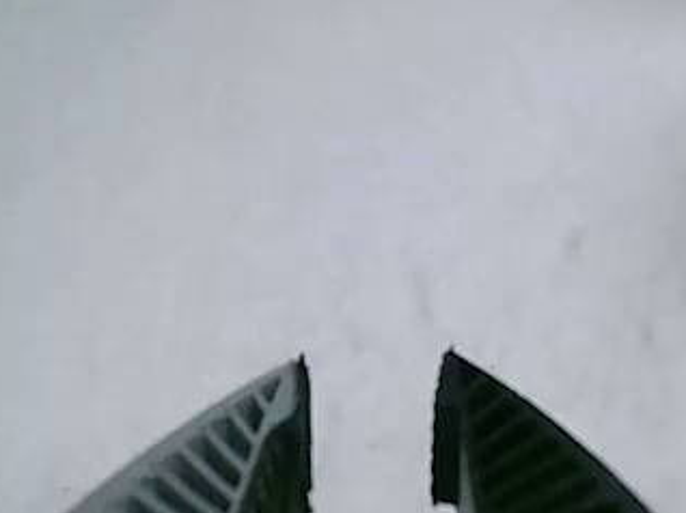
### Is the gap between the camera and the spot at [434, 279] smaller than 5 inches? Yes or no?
No.

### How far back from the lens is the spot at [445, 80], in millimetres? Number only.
333

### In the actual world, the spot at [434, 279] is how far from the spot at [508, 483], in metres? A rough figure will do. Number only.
0.17

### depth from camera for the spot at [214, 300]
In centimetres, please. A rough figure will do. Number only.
30

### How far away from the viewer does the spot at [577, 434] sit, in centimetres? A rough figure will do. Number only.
24

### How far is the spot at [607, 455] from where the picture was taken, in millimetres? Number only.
234

